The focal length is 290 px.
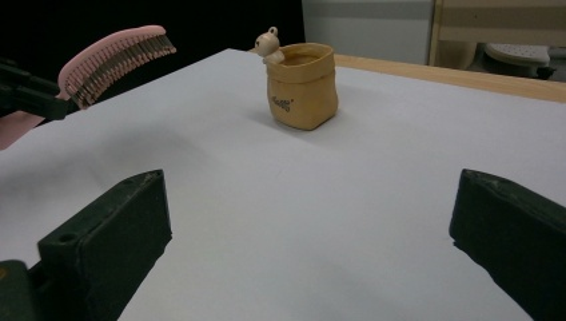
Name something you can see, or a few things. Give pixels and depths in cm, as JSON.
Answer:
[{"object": "cup", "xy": [302, 86], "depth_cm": 29.9}, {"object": "brush", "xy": [114, 60], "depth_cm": 28.0}]

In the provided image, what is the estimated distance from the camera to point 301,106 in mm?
312

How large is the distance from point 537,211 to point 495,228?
0.012 metres

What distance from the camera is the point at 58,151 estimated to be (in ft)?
1.340

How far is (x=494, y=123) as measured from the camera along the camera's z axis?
0.282 m

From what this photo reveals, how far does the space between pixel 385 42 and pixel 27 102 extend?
148.4cm

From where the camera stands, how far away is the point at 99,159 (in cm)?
36.9

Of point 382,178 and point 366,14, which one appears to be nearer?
point 382,178

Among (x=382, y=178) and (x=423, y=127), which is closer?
(x=382, y=178)

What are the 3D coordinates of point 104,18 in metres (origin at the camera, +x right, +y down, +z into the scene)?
(-0.652, -0.521, 1.057)

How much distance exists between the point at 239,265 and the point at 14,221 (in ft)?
0.855

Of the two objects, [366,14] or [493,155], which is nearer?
[493,155]

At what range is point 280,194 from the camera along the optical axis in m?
0.258

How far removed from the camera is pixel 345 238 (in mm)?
209

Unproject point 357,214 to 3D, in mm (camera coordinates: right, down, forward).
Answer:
(58, 42, 224)

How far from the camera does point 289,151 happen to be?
12.12 inches

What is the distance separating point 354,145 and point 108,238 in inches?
10.22

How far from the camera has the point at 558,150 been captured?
240 millimetres
